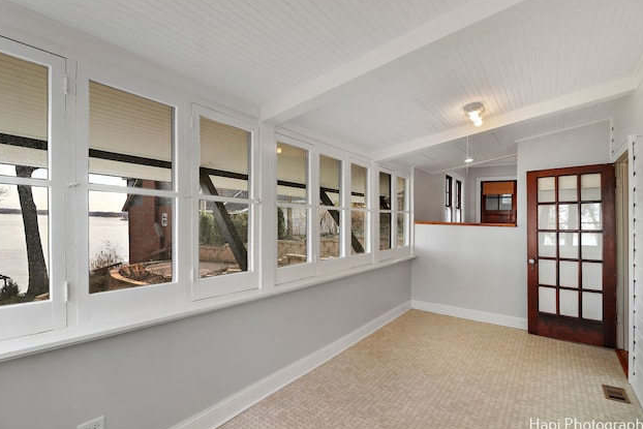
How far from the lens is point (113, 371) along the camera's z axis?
167cm

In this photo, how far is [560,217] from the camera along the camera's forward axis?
3688mm

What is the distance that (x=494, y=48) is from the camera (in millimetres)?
2044

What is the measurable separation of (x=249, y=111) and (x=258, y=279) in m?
1.25

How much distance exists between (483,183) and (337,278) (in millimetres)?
5447

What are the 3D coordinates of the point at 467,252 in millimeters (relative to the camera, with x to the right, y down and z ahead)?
(2014, 527, 4486)

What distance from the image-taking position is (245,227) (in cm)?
243

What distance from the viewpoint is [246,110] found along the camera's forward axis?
238 cm

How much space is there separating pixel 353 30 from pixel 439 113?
5.06ft

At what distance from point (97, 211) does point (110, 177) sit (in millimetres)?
188

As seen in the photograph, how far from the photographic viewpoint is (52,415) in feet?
4.86

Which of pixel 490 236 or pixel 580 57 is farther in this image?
pixel 490 236

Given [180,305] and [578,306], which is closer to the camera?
[180,305]

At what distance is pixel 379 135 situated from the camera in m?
3.47

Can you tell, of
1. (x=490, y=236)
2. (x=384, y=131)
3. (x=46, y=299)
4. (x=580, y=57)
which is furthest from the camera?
(x=490, y=236)

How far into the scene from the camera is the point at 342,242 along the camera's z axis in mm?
3503

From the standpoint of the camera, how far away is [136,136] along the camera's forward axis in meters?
1.84

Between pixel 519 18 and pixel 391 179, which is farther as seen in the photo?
pixel 391 179

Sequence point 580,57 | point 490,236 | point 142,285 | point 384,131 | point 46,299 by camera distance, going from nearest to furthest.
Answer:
1. point 46,299
2. point 142,285
3. point 580,57
4. point 384,131
5. point 490,236

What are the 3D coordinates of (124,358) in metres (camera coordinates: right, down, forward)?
(-1.02, 0.75, 1.71)

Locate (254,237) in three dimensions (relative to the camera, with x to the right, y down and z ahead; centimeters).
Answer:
(-50, 17, 247)

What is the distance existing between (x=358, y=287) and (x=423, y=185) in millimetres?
2534

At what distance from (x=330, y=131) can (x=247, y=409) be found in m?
2.39
